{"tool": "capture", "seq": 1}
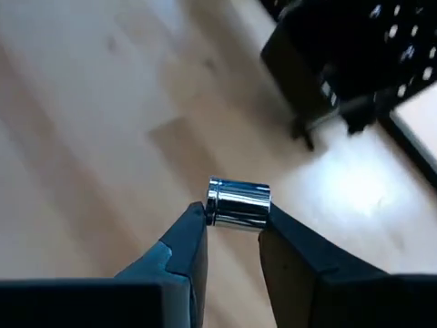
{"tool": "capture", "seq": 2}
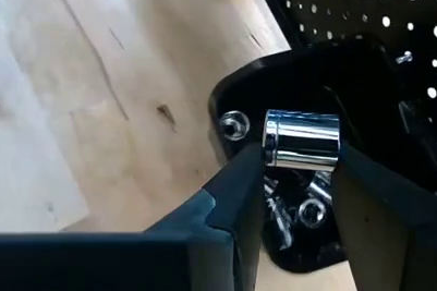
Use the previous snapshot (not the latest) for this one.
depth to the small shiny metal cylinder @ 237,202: 0.09 m
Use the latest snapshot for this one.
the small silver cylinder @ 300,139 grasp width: 0.02 m
